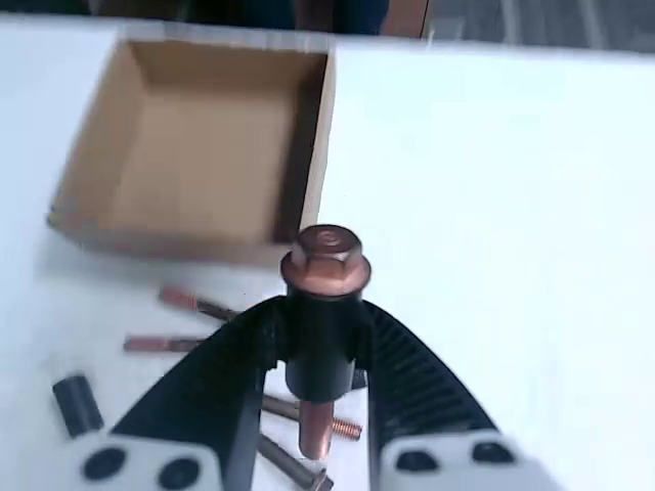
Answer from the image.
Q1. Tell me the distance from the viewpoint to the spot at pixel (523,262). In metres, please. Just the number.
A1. 0.301

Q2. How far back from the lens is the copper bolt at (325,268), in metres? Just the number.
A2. 0.115

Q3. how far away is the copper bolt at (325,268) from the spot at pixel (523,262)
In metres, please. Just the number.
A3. 0.223

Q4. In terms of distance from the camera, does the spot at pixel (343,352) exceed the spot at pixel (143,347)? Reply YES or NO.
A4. NO

